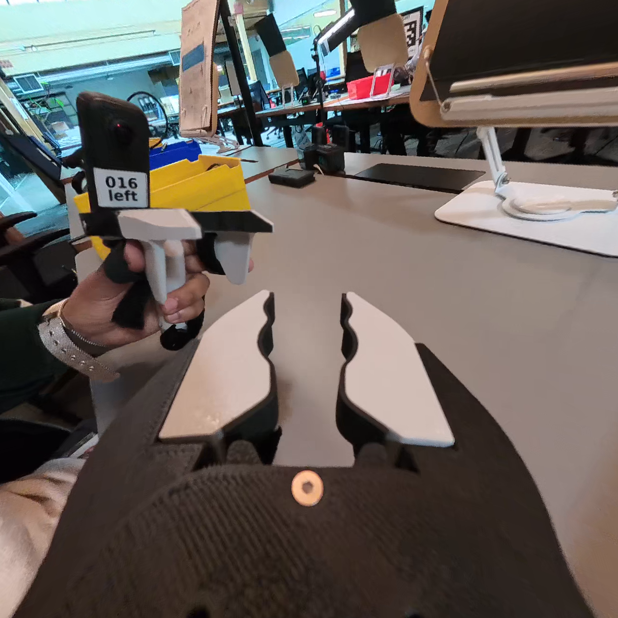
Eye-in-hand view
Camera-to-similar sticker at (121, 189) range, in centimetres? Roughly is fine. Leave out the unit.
22
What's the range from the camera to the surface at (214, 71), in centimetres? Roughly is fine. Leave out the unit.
95
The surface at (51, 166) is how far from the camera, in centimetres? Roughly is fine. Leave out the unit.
175
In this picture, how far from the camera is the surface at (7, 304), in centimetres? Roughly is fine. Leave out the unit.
27
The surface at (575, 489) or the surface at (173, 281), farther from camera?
surface at (173, 281)
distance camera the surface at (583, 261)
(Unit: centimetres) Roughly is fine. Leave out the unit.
27
